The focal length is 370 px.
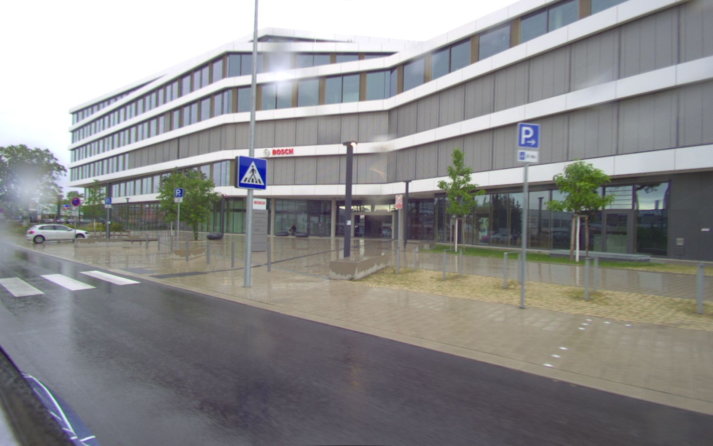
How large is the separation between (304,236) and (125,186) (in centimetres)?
4619

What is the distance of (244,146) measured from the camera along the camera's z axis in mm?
43628

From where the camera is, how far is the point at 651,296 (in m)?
7.45

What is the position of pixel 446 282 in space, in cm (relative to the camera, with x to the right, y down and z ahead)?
(244, 150, 945)

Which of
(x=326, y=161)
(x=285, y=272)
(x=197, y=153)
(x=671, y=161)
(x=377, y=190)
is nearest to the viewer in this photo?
(x=285, y=272)

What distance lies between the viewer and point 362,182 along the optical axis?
38.6m

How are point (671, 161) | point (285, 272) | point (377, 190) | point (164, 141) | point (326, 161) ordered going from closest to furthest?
1. point (285, 272)
2. point (671, 161)
3. point (377, 190)
4. point (326, 161)
5. point (164, 141)

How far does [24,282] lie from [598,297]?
14209 millimetres

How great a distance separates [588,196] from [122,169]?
72.0m

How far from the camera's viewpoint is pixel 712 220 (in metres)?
18.5

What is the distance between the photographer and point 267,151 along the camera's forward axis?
4220cm

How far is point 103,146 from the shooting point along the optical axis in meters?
72.9

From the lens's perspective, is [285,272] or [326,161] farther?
[326,161]

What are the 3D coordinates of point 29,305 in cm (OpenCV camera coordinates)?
(-622, 157, 716)

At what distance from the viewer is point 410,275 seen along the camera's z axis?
1076 centimetres

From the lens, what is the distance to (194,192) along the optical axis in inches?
1239

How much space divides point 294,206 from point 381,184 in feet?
46.7

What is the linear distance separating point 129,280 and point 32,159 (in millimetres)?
68750

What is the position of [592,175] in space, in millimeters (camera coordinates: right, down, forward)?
(9982, -1852, 15320)

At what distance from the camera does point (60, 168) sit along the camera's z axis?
63.3 meters

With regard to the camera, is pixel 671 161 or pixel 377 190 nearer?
pixel 671 161

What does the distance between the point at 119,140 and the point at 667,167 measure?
7723 cm

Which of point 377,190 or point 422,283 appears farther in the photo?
point 377,190
